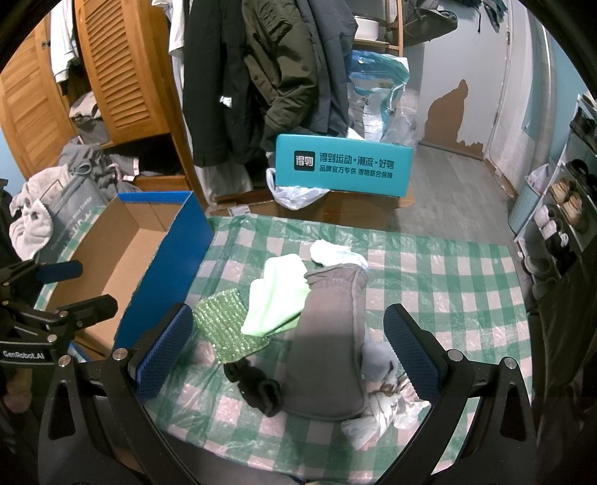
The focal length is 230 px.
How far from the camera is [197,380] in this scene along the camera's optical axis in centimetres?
25.2

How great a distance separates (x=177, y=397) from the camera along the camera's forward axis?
0.232m

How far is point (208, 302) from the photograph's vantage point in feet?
1.029

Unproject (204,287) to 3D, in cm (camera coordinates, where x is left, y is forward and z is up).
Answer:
(13.7, 35.1, -7.4)

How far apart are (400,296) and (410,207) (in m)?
0.788

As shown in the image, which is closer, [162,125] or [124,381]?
[124,381]

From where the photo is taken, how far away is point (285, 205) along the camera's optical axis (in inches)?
23.50

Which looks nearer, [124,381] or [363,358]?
[124,381]

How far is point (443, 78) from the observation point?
0.942 meters

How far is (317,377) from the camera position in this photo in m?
0.241

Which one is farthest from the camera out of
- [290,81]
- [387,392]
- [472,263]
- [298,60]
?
[290,81]

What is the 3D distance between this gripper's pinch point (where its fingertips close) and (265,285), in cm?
22.1

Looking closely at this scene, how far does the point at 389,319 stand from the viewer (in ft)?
0.327

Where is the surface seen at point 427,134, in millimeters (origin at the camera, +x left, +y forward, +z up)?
(-993, 1300, 769)

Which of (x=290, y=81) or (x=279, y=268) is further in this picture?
(x=290, y=81)

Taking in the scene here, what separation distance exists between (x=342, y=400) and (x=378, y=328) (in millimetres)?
124

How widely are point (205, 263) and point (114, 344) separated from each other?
0.731ft

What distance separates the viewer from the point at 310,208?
0.646 meters

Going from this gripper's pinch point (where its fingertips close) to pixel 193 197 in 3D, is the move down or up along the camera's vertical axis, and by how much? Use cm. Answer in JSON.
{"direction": "up", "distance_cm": 10.7}

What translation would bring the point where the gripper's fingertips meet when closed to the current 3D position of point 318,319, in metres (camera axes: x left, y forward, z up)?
(-0.035, 0.140, -0.059)

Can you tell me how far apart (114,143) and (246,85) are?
733mm

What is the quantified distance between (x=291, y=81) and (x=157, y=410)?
2.188 ft

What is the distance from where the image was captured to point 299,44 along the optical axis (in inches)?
14.42

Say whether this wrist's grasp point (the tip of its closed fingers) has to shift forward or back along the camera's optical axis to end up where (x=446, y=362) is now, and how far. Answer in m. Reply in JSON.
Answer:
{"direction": "back", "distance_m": 0.071}

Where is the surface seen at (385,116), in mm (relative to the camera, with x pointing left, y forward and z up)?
(-245, 483, 316)

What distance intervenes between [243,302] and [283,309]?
0.224ft

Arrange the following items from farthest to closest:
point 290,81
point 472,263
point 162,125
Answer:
point 162,125 > point 290,81 > point 472,263
